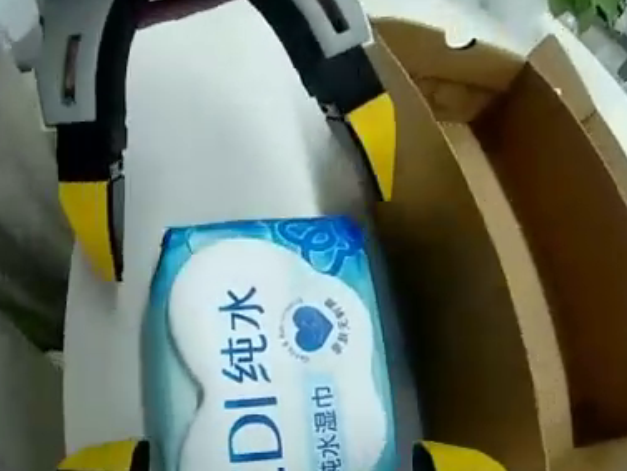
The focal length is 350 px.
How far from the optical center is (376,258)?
0.207 m

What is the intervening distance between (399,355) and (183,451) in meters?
0.126

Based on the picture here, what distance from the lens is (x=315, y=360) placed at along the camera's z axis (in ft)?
0.379

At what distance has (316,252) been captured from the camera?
144mm

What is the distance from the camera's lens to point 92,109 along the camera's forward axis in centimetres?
9.7

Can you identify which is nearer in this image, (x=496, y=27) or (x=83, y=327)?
(x=83, y=327)

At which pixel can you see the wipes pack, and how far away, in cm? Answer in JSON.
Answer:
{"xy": [275, 383], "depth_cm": 10.9}

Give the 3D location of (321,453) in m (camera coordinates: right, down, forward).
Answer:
(0.005, 0.072, 0.100)

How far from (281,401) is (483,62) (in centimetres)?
27.0

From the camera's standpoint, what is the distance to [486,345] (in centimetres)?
11.7

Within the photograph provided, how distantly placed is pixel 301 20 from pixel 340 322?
4.37 inches

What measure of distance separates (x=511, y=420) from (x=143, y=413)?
16.5cm

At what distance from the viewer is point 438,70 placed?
23.5 cm

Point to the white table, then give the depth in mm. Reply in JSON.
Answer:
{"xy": [210, 132], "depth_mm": 237}

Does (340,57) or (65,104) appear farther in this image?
(340,57)

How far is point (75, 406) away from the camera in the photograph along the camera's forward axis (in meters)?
0.134

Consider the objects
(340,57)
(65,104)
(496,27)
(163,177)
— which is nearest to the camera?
(65,104)

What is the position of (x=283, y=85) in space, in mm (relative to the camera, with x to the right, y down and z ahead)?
(-22, -127, 277)

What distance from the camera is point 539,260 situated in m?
0.232
